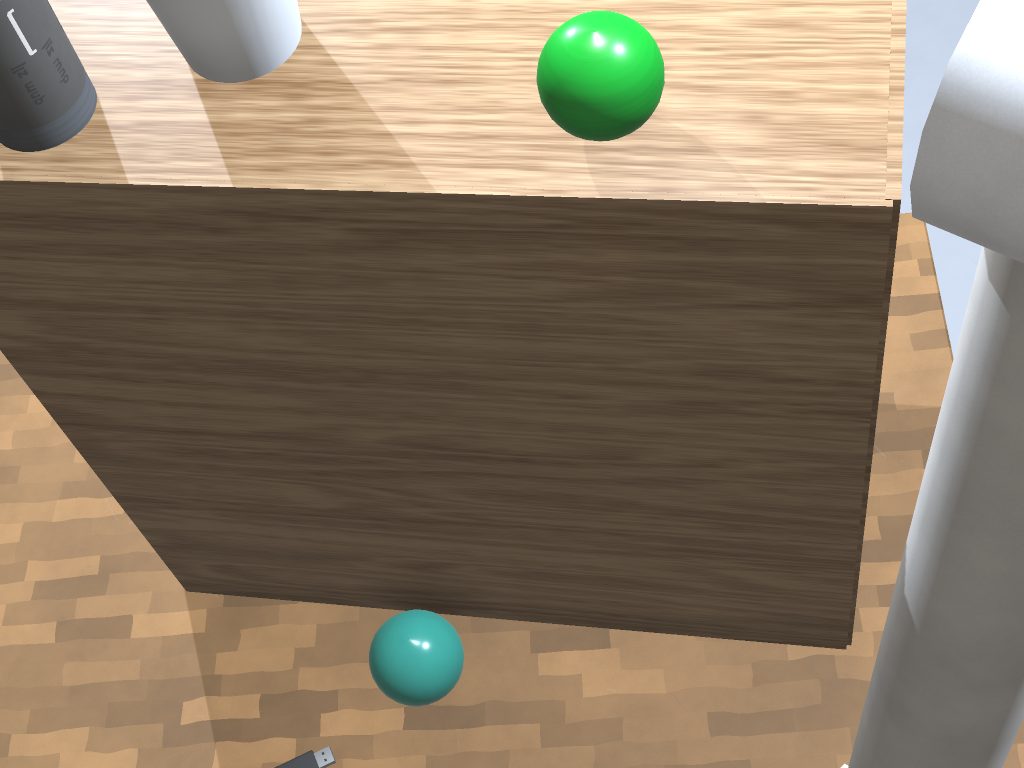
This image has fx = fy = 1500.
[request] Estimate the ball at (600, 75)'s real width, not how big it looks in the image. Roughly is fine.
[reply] 55 millimetres.
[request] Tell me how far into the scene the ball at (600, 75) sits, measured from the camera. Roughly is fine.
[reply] 639 millimetres.
